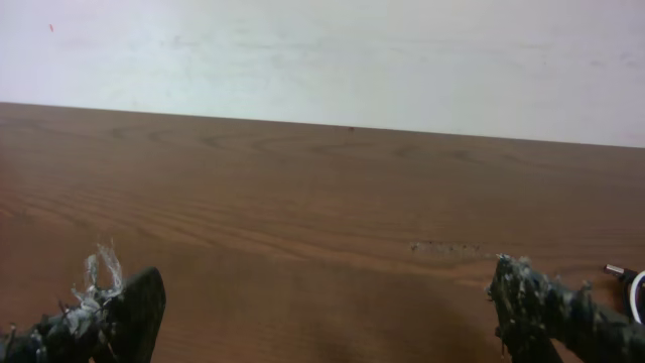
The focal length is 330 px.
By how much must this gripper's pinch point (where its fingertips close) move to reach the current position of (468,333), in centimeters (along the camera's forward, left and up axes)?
(16.8, -12.1, -8.9)

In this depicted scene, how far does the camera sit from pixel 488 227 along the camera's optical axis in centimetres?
37.4

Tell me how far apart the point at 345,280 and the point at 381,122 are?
0.37m

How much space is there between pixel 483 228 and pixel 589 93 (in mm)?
341

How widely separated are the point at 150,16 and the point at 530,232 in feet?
2.31

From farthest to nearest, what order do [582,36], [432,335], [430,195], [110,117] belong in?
[110,117] > [582,36] > [430,195] > [432,335]

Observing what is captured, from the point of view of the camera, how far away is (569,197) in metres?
0.42

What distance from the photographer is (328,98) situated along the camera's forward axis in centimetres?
60.8

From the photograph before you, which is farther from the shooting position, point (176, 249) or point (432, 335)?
point (176, 249)

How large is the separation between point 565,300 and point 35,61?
38.39 inches

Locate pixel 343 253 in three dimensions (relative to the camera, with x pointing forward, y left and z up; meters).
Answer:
(0.341, -0.025, -0.076)

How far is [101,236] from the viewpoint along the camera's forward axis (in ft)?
1.19

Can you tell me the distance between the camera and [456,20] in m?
0.50

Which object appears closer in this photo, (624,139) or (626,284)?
(626,284)

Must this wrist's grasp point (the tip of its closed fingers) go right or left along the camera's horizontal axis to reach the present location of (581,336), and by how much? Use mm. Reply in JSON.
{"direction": "right", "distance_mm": 51}

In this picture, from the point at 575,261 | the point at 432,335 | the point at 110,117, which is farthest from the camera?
the point at 110,117

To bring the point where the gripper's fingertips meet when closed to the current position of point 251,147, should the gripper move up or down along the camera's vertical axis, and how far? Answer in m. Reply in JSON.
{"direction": "up", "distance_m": 0.089}

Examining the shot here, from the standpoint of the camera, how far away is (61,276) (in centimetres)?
31.4

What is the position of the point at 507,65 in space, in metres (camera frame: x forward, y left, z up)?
(0.519, -0.301, 0.184)

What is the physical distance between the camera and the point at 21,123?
656 millimetres

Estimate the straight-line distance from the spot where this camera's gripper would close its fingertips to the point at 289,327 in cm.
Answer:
19.7

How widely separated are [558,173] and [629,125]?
7.09 inches

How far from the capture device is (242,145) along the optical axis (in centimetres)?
55.8

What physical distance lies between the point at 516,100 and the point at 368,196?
0.33m

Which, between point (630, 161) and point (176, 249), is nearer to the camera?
point (176, 249)

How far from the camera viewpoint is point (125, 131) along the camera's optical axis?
2.012ft

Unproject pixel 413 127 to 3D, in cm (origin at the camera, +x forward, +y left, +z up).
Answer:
(60.1, -17.3, 9.7)
